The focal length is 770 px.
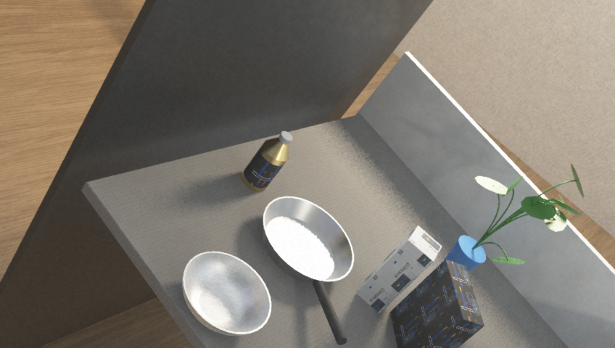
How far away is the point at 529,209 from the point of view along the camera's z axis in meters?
1.87

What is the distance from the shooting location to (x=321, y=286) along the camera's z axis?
5.439 feet

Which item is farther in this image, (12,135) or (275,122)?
(12,135)

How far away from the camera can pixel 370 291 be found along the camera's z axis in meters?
1.76

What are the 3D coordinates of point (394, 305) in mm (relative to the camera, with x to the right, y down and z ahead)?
(205, 312, 1824)

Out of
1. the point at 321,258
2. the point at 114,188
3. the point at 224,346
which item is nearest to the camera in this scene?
the point at 224,346

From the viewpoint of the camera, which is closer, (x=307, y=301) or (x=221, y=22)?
(x=221, y=22)

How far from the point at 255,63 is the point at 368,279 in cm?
55.9

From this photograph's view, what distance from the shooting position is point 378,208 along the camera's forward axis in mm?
2066

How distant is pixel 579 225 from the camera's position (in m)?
4.79

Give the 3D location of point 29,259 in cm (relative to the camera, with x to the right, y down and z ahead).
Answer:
(-64.4, 19.9, 178.3)

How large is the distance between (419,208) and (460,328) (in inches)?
24.69

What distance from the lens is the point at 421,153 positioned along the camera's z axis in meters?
2.26

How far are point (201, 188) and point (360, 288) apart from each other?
16.87 inches

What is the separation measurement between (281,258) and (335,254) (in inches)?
7.98

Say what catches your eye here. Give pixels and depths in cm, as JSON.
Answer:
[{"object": "bottle", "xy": [267, 162], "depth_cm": 177.5}, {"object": "pan", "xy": [308, 249], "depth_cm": 178.9}]

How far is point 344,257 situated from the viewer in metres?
1.80

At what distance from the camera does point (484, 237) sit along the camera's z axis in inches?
78.42
